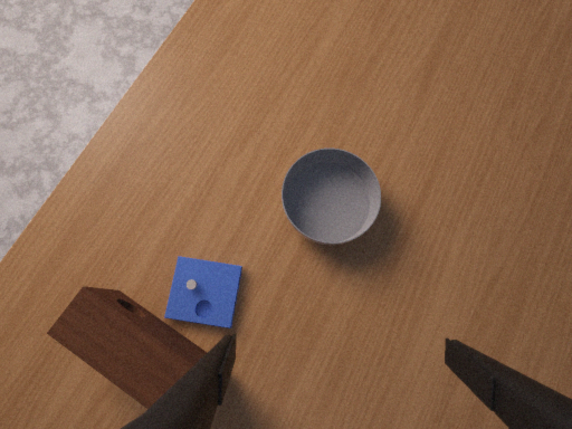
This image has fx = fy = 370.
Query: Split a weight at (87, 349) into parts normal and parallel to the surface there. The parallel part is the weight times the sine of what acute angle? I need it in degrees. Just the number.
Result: 0
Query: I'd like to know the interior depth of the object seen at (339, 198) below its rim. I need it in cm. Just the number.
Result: 2.6
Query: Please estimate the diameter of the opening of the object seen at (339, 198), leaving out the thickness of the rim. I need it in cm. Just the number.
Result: 9.6
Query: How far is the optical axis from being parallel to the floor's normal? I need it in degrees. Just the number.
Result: 14
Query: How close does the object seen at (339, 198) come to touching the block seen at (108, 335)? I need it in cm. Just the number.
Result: 14.2
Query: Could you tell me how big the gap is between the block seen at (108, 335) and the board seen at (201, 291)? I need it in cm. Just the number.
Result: 0.4
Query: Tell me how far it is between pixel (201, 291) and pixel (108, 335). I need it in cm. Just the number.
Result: 9.2
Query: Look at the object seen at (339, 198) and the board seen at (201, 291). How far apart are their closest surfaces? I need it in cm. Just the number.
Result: 6.4
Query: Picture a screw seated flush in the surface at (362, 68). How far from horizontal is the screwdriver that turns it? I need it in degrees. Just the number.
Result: 90
